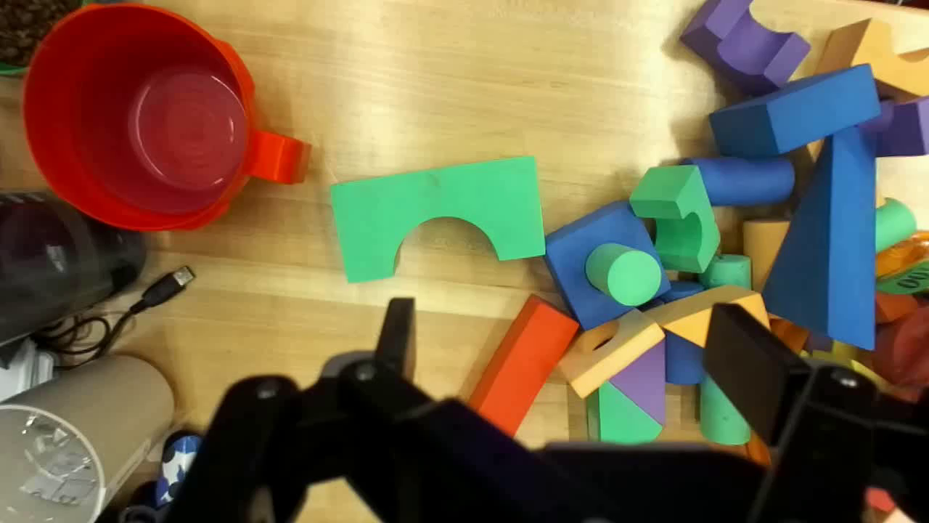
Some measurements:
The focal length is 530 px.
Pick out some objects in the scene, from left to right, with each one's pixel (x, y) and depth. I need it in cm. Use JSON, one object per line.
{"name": "beige cup", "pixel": [68, 443], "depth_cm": 35.0}
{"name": "red plastic cup", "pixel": [138, 118], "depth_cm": 39.7}
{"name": "black USB cable", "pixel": [170, 285], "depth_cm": 42.1}
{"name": "green arch block", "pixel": [373, 217], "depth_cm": 39.1}
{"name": "red rectangular block", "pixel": [535, 341], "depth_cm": 41.4}
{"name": "blue rectangular block", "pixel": [567, 249], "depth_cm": 40.2}
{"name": "green arch block", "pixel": [612, 417], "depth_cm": 42.7}
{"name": "green cylinder block", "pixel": [632, 277], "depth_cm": 35.9}
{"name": "green arch block", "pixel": [688, 234], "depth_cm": 40.4}
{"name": "green cylinder block", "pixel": [721, 270], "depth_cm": 41.4}
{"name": "purple arch block", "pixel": [758, 59], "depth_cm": 39.7}
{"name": "blue rectangular block", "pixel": [805, 111], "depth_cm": 35.7}
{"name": "blue triangular block", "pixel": [821, 280], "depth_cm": 36.3}
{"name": "green cylinder block", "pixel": [895, 222], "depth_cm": 41.4}
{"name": "orange arch block", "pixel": [905, 76], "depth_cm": 38.7}

